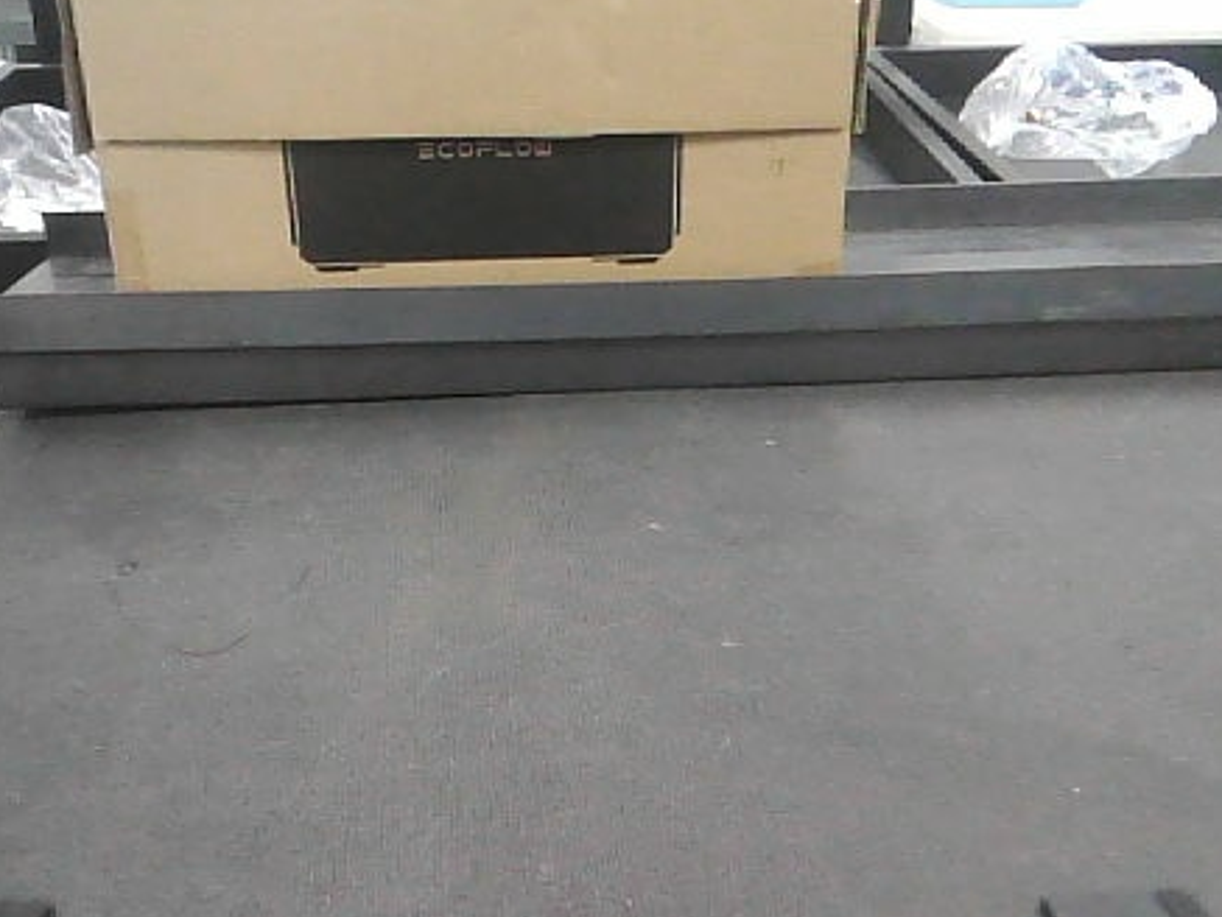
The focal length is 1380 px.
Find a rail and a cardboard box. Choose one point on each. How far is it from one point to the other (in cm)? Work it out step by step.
Rail: at (650, 339), depth ≈ 89.2 cm
Cardboard box: at (468, 93), depth ≈ 82.3 cm
Difference in the image plane ≈ 17.5 cm
Depth difference = 89.2 − 82.3 = 6.9 cm
Straight-line distance = √(difference in the image plane² + depth difference²) = √(17.5² + 6.9²) = 18.8 cm
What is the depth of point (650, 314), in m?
0.877
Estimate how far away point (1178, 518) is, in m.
0.781
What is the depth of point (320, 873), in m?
0.553
